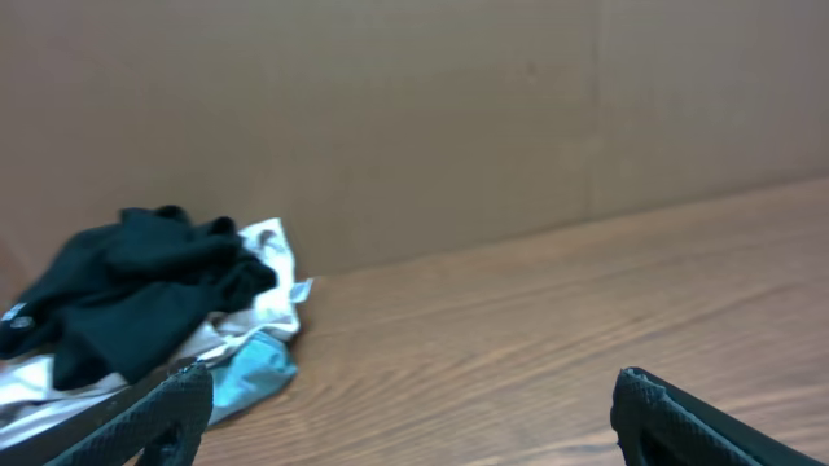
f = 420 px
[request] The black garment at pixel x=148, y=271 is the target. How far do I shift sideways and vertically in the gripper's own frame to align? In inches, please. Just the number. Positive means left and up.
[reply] 9.3, -4.7
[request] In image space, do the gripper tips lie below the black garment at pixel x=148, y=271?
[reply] yes
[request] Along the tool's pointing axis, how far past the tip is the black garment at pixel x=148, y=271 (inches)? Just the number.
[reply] 9.6
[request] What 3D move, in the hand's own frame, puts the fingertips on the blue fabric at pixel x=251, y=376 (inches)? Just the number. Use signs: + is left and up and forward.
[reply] 5.8, -8.2, 8.3
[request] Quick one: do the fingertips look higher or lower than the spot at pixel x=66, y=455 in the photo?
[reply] higher
